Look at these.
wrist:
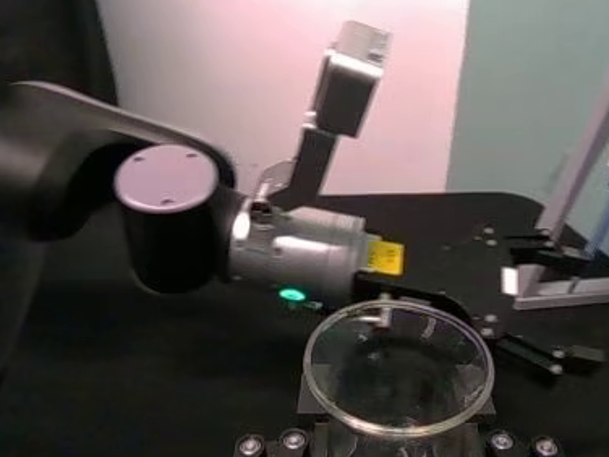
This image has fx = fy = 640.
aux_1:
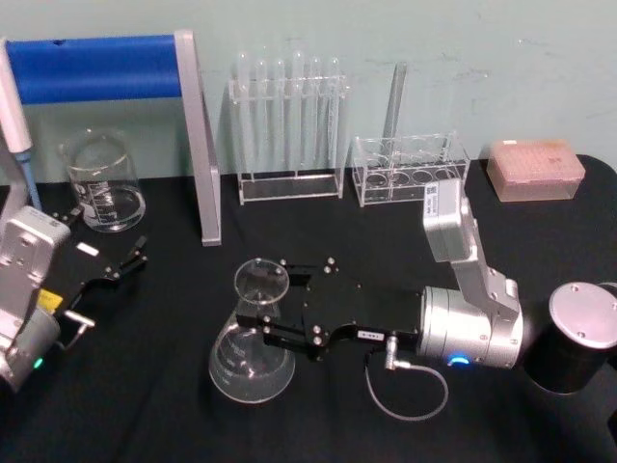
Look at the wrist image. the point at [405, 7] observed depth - 102 cm
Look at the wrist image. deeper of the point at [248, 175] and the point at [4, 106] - the point at [248, 175]
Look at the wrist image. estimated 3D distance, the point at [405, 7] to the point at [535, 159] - 35 cm
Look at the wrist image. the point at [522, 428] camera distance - 45 cm
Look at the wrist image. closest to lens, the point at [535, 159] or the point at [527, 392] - the point at [527, 392]
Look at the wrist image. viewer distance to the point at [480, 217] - 78 cm
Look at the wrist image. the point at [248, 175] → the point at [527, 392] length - 74 cm
